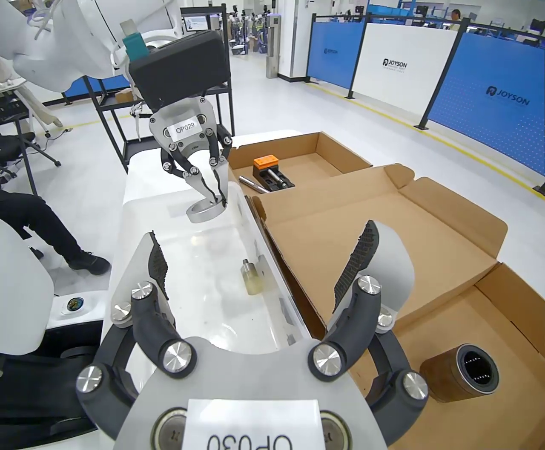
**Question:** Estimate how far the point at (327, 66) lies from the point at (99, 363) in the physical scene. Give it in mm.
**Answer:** 4728 millimetres

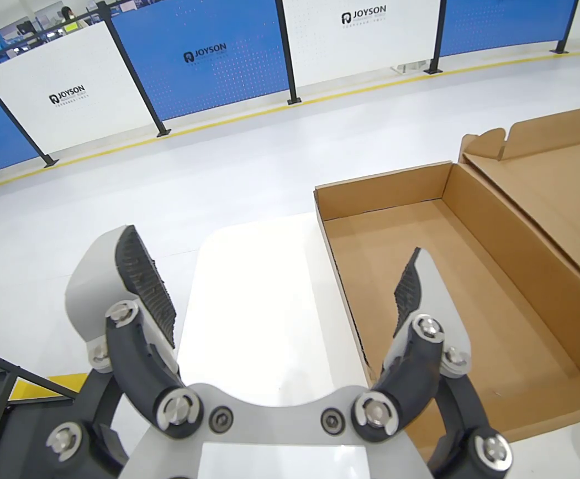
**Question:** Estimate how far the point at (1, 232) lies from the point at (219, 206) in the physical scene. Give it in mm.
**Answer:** 1894 millimetres

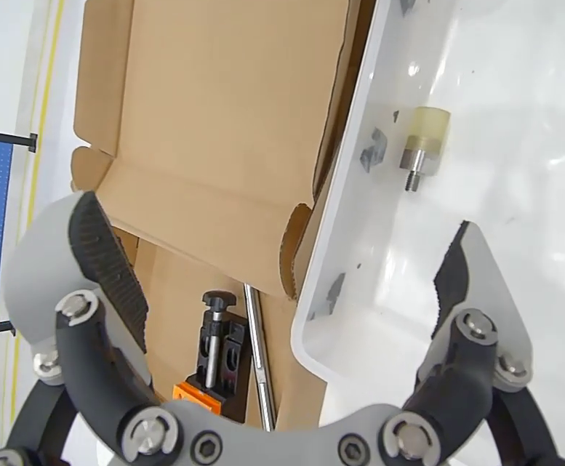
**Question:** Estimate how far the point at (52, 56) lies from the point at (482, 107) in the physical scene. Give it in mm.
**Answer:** 2929 millimetres

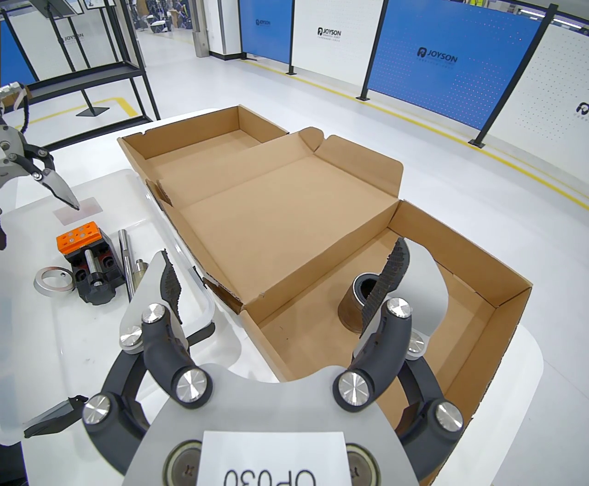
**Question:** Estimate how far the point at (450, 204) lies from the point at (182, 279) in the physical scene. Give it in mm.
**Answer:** 1825 millimetres

